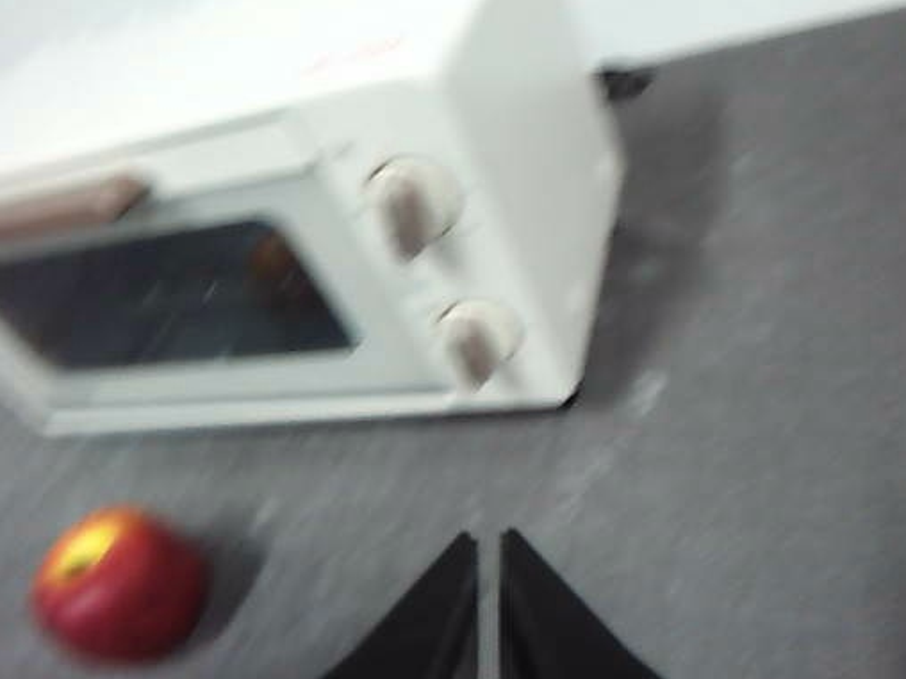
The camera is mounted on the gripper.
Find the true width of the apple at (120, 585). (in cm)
7.5 cm
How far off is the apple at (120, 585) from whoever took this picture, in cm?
35.8 cm
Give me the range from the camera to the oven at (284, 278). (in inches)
14.9 in
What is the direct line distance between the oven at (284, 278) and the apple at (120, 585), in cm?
15.5 cm
